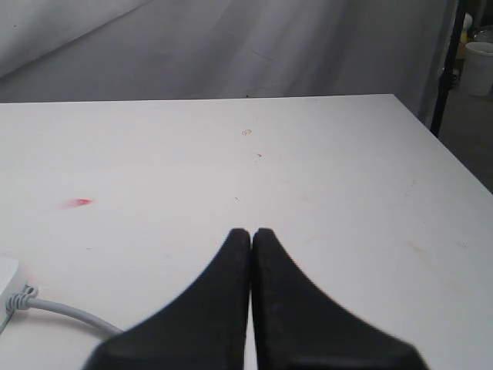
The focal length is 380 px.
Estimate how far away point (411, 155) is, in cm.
51.9
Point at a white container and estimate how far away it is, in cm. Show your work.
Position in the image: (479, 68)
Endpoints: (476, 42), (476, 95)
Apparent size = 95 - 42 = 53 px
True size ≈ 37.3 cm
Depth = focal length × true size / apparent size = 380 × 37.3 / 53 = 267.4 cm
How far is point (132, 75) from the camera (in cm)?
93.3
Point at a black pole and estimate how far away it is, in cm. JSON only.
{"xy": [448, 69], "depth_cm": 91.0}
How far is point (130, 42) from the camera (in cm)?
89.2
